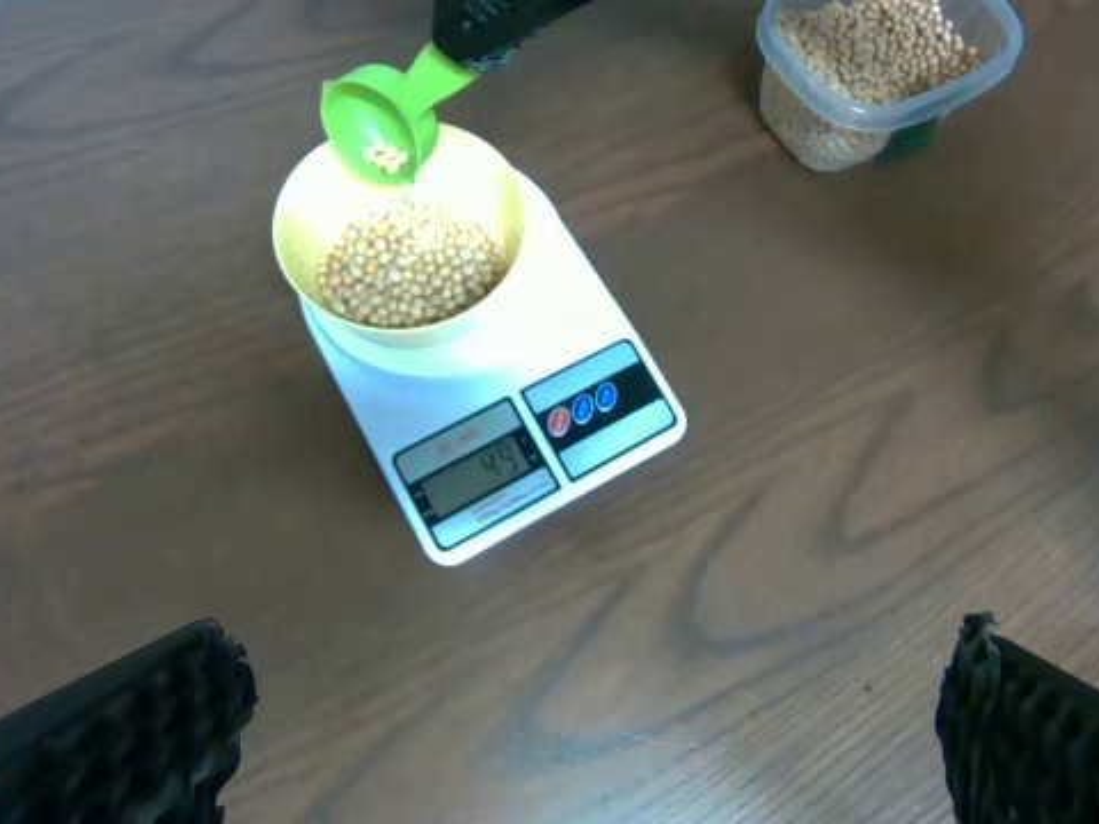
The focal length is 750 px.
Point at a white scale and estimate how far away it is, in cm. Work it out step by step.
Position in the image: (509, 420)
Edges: (367, 439), (615, 301)
Span in the image = √((615 - 367)² + (439 - 301)²) = 284 px
Actual span ≈ 15.0 cm
Distance = focal length × actual span / span in the image = 750 × 15.0 / 284 = 39.6 cm
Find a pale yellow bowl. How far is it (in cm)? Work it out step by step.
Position in the image: (468, 184)
Edges: (278, 260), (522, 222)
Span in the image = √((522 - 278)² + (260 - 222)²) = 247 px
Actual span ≈ 11.5 cm
Distance = focal length × actual span / span in the image = 750 × 11.5 / 247 = 34.9 cm
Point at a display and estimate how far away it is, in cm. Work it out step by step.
Position in the image: (488, 468)
Edges: (428, 501), (521, 452)
Span in the image = √((521 - 428)² + (501 - 452)²) = 105 px
Actual span ≈ 5.2 cm
Distance = focal length × actual span / span in the image = 750 × 5.2 / 105 = 37.1 cm
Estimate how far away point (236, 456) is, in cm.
37.9
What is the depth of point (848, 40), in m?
0.454
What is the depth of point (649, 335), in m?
0.430
